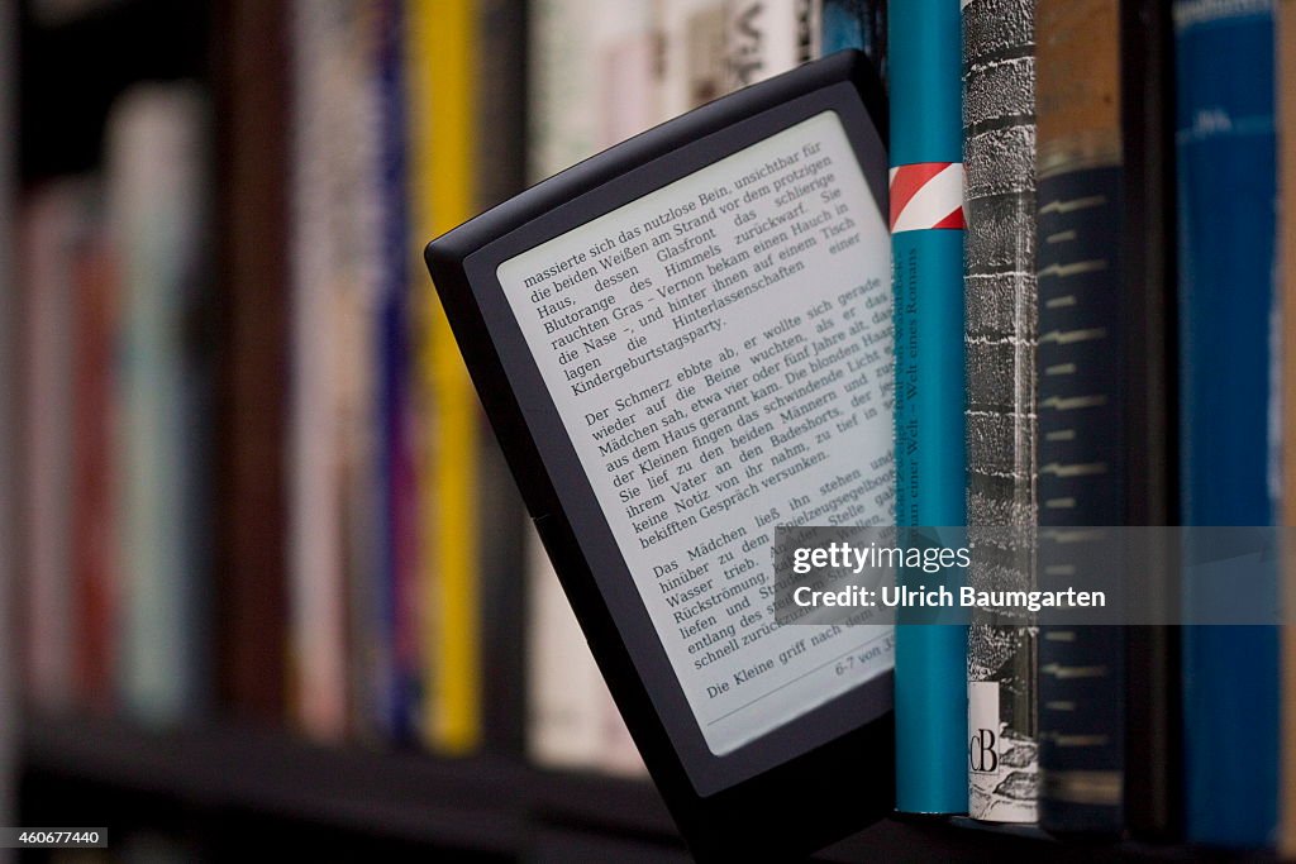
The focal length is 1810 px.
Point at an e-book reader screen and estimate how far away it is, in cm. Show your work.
Pixel: (730, 406)
Opposite edges: (714, 162), (746, 743)
Apparent size = √((746 - 714)² + (743 - 162)²) = 582 px
Actual size ≈ 12.4 cm
Depth = focal length · actual size / apparent size = 1810 · 12.4 / 582 = 38.6 cm
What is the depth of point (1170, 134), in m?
0.39
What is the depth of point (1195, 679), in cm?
37.7
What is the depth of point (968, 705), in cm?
38.6
